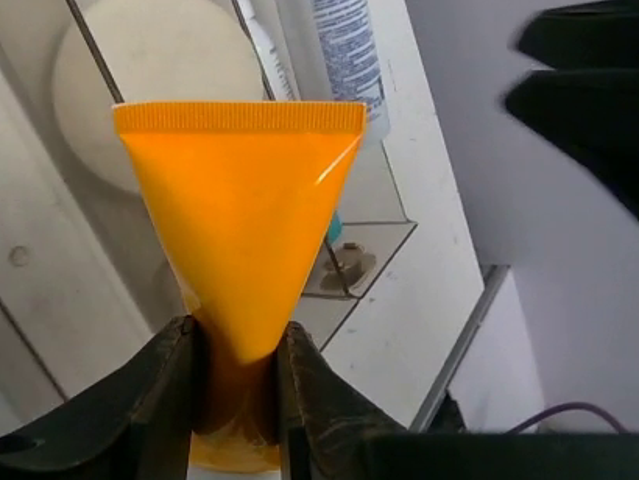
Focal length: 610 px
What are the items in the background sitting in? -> They are in a pale container or tray with divided compartments.
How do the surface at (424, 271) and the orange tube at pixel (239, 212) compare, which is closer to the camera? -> orange tube at pixel (239, 212)
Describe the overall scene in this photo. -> Dark gripper fingers are pinching a shiny orange squeeze tube, with its flat crimped end pointing up. Behind it is a pale container with compartments, holding a round cream-coloured object and a clear or white item with blue print. A plain pale lilac-grey surface and a purple cable are visible on the right.
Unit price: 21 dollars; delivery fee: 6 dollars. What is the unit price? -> The unit price is 21 dollars.
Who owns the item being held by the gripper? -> The photo can't tell.
